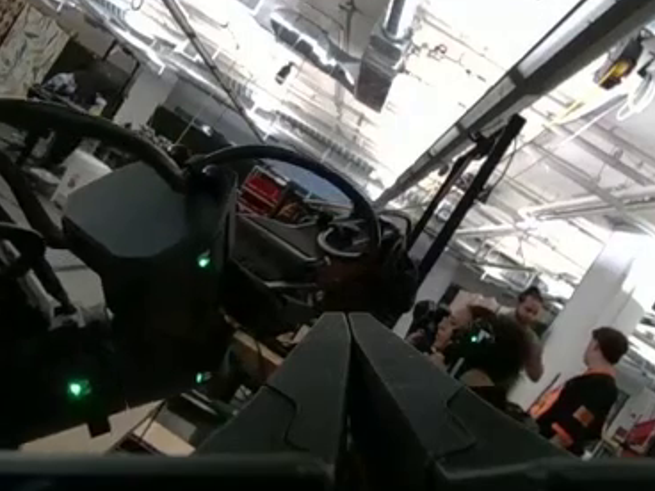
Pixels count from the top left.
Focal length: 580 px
In terms of distance to the camera, between the surface at (315, 354) and the surface at (351, 139) the larger belongs to the surface at (351, 139).
The surface at (581, 241) appears at a camera distance of 5.21 m.
The straight-line distance between the surface at (581, 241) and the surface at (315, 354) is 5.59 m.
The surface at (522, 251) and the surface at (351, 139) sit about 1.85 m from each other.
Straight-line distance, the surface at (622, 27) to the surface at (141, 56): 4.29 m.
The z-distance from the camera to the surface at (522, 251) is 5.30 m.
The z-distance from the camera to the surface at (141, 56) is 5.19 m.
